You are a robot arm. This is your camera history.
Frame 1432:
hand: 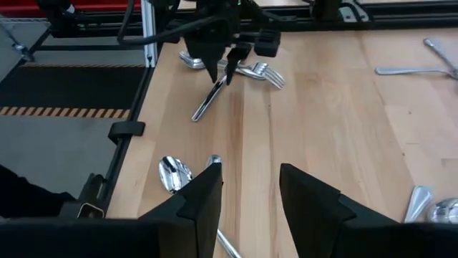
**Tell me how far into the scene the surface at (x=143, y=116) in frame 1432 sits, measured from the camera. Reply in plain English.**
The surface at (x=143, y=116) in frame 1432 lies at roughly 16.0 in from the camera.

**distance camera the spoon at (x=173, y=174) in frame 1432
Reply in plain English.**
The depth at the spoon at (x=173, y=174) in frame 1432 is 12.6 in.

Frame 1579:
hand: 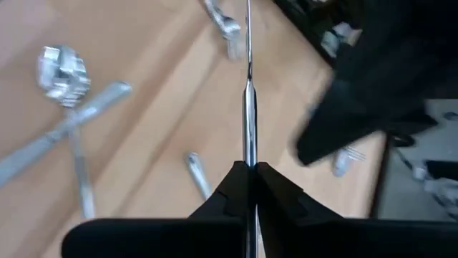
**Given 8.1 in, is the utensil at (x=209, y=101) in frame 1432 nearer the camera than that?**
No.

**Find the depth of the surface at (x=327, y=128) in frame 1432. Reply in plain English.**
Along the camera's viewing axis, the surface at (x=327, y=128) in frame 1432 is 14.5 in out.

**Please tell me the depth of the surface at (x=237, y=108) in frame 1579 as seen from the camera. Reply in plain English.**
In camera coordinates, the surface at (x=237, y=108) in frame 1579 has a depth of 15.0 in.

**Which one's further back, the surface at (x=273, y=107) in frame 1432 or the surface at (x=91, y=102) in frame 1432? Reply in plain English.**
Between the surface at (x=273, y=107) in frame 1432 and the surface at (x=91, y=102) in frame 1432, the object deeper in the scene is the surface at (x=91, y=102) in frame 1432.

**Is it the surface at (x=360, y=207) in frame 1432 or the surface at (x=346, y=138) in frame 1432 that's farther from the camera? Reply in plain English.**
Of the surface at (x=360, y=207) in frame 1432 and the surface at (x=346, y=138) in frame 1432, the camera is farther from the surface at (x=346, y=138) in frame 1432.

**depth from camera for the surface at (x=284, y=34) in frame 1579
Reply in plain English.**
Along the camera's viewing axis, the surface at (x=284, y=34) in frame 1579 is 18.1 in out.

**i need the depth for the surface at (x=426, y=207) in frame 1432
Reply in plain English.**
As far as I can tell, the surface at (x=426, y=207) in frame 1432 is 11.5 in from the camera.

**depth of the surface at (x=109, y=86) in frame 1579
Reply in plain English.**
Measured from the camera, the surface at (x=109, y=86) in frame 1579 is 11.1 in away.

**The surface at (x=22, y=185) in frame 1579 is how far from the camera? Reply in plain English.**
The image puts the surface at (x=22, y=185) in frame 1579 at a depth of 9.1 in.

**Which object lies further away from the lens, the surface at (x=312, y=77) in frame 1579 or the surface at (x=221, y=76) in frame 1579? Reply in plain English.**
Checking the surface at (x=312, y=77) in frame 1579 against the surface at (x=221, y=76) in frame 1579, the farther from the camera turns out to be the surface at (x=312, y=77) in frame 1579.

